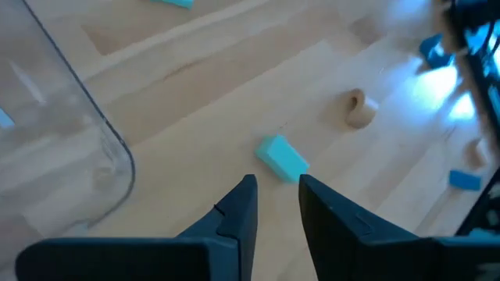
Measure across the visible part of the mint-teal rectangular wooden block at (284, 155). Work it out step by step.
Real span ~ 4.0 cm
Opposite edges: (271, 169), (293, 147)
Apparent span = sqrt((293 - 271)**2 + (169 - 147)**2) = 31 px
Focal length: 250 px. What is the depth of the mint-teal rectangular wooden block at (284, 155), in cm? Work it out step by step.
Distance = focal length * real span / apparent span = 250 * 4.0 / 31 = 32.3 cm
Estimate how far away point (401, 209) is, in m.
0.450
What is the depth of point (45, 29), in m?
0.237
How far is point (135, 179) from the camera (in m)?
0.263
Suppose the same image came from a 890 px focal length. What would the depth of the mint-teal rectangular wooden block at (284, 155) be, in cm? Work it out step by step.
Distance = focal length * real span / apparent span = 890 * 4.0 / 31 = 114.8 cm
